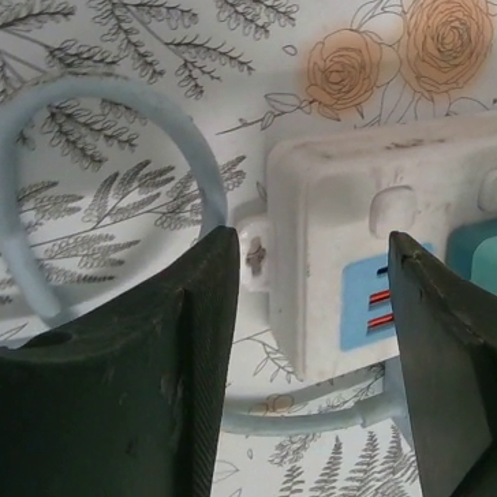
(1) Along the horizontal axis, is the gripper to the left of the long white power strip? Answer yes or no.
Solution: Yes
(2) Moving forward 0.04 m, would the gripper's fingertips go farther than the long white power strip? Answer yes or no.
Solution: Yes
